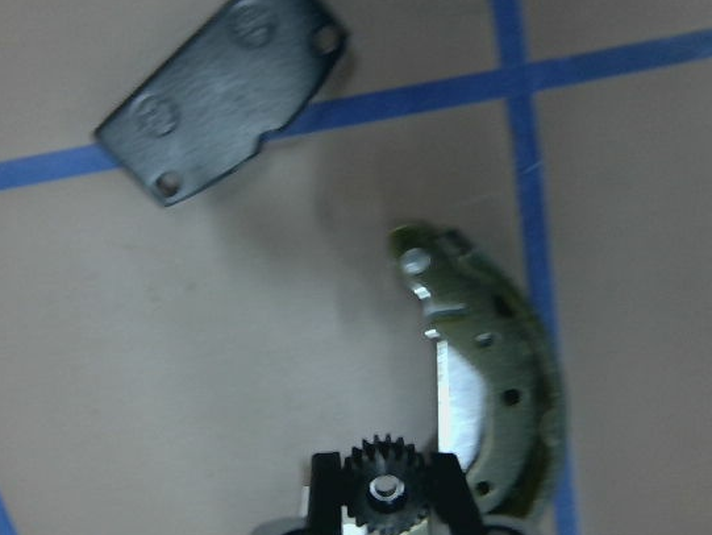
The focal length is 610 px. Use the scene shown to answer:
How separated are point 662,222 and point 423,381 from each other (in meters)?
0.108

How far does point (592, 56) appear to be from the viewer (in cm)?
21.3

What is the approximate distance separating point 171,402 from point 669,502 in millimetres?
218

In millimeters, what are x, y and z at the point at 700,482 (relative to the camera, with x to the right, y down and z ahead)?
(149, 93, 267)

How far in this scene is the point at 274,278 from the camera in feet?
0.752

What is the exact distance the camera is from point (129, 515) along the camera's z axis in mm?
256

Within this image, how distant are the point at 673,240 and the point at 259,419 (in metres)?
0.174

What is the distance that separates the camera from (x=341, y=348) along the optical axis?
239 mm

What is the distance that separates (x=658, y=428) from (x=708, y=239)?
0.268 ft

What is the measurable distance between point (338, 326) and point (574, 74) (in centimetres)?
12.3

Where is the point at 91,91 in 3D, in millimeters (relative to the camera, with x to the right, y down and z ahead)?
(-90, -60, 206)

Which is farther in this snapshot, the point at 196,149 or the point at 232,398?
the point at 232,398

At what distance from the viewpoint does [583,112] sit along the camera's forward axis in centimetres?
21.8

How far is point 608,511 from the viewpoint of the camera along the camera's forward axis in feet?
0.883

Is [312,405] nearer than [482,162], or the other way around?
[482,162]

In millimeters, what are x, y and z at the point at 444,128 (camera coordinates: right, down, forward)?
(31, -49, 217)

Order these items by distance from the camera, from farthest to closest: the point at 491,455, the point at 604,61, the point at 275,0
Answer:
1. the point at 491,455
2. the point at 604,61
3. the point at 275,0

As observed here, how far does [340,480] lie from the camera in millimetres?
139

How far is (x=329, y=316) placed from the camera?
23.5 cm

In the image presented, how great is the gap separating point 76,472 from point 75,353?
54 mm

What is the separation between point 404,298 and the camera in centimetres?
23.4

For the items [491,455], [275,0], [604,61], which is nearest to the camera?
[275,0]

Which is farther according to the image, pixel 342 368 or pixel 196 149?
pixel 342 368
